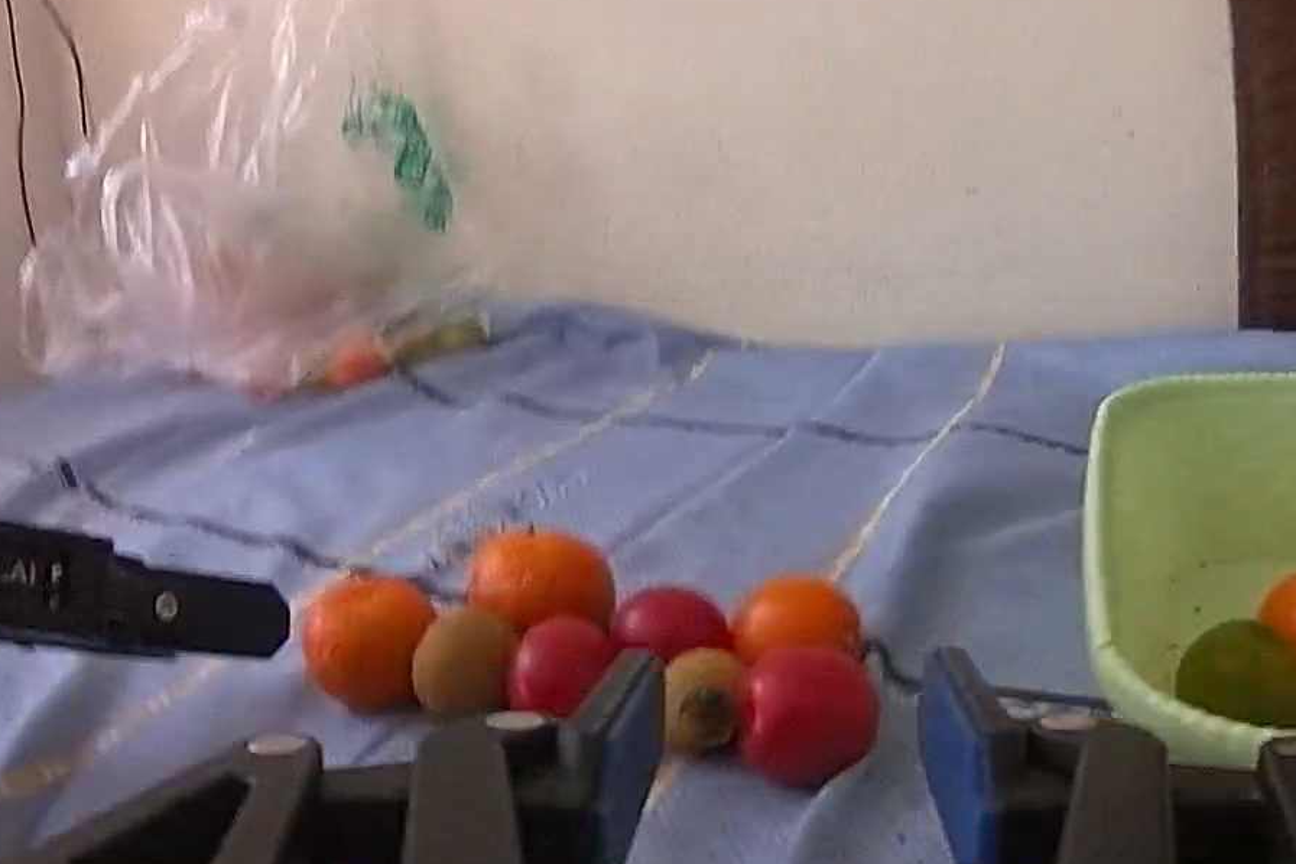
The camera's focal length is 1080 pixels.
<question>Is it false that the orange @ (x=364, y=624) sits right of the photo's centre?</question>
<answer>Yes</answer>
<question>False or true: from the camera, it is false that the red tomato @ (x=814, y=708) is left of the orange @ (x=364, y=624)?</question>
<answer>True</answer>
